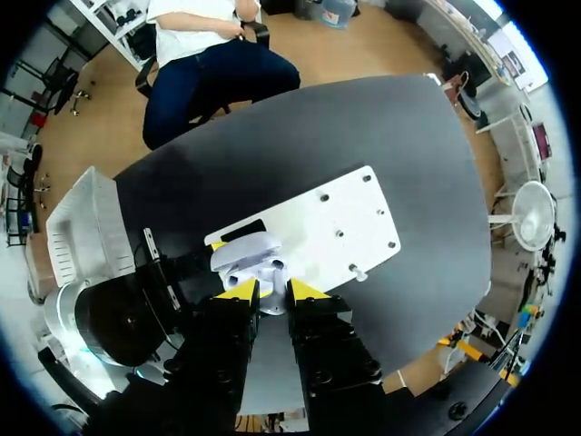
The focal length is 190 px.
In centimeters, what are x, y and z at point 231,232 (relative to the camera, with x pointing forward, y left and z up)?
(26.8, 7.0, -2.9)

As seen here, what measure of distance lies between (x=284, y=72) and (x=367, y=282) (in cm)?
68.7

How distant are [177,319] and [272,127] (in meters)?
0.300

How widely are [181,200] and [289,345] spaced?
321mm

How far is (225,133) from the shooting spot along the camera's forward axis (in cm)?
30.1

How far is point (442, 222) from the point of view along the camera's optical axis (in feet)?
0.968

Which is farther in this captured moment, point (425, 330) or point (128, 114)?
point (128, 114)

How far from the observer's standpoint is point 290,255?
28.7 cm

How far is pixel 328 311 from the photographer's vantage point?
89mm

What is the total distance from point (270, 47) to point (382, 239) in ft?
5.094

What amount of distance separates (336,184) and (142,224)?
35.6 cm

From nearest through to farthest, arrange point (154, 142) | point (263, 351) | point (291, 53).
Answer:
point (263, 351)
point (154, 142)
point (291, 53)

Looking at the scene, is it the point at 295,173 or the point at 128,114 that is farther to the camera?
the point at 128,114

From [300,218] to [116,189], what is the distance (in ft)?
1.254

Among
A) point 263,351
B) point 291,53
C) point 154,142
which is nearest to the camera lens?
point 263,351

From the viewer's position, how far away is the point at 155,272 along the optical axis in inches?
5.10

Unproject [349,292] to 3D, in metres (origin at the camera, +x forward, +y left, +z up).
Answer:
(0.292, -0.119, -0.138)

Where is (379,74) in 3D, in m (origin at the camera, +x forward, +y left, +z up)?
(1.068, -0.782, 1.073)

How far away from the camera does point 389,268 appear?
29.3cm

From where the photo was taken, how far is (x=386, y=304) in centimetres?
29.1

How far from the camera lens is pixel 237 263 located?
12.4cm

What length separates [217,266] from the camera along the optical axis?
11.3 centimetres

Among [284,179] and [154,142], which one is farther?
[154,142]
